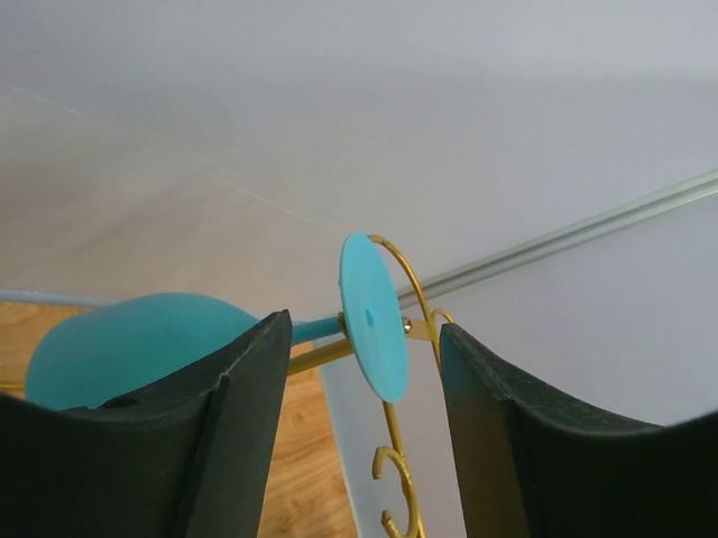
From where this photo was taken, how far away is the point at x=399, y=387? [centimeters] 19.3 centimetres
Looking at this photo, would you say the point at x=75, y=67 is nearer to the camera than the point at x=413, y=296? Yes
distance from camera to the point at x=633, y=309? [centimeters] 65.5 centimetres
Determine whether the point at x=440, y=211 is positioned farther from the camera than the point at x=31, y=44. Yes
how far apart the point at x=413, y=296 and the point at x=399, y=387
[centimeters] 59.3 centimetres
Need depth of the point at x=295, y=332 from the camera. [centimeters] 20.2 centimetres
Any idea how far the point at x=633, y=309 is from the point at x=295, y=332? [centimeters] 62.9 centimetres
